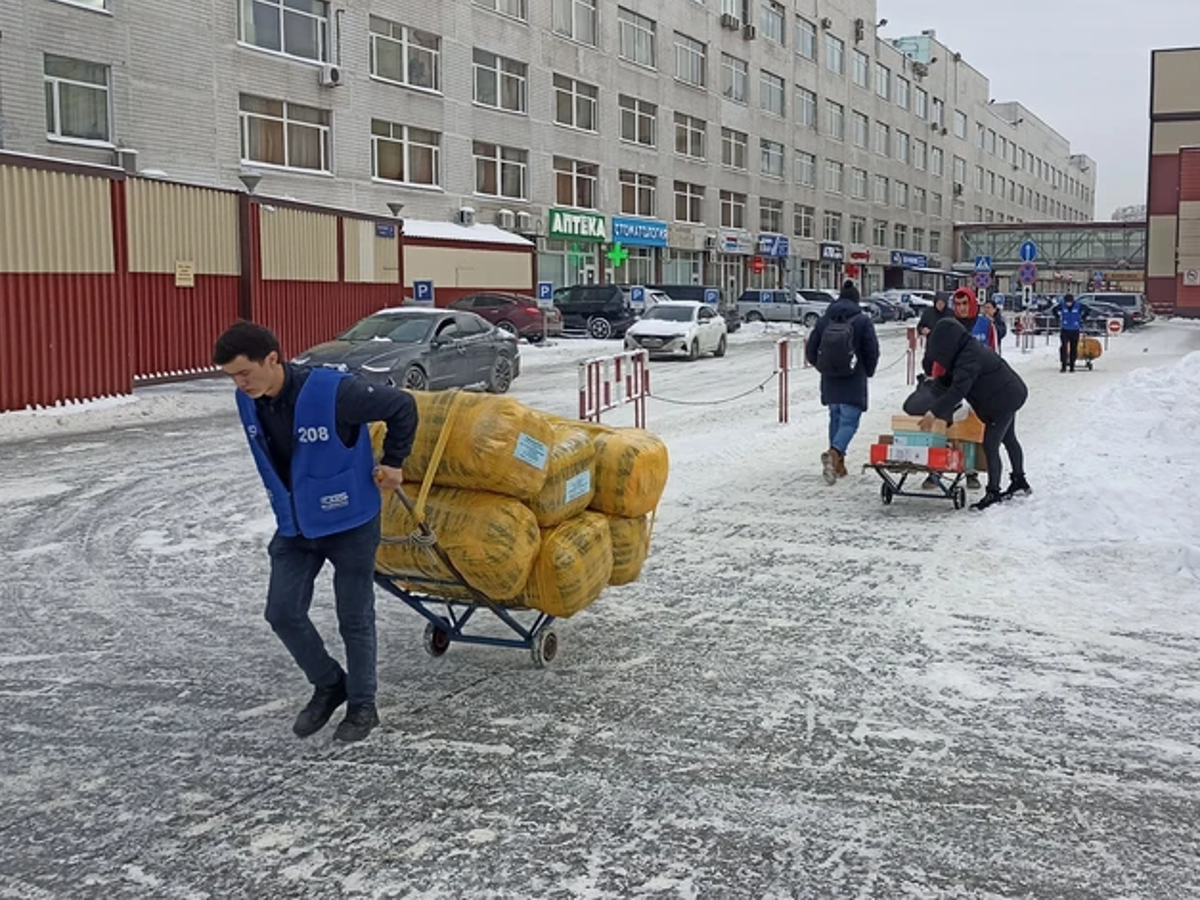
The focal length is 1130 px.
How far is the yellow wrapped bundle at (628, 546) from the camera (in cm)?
578.9
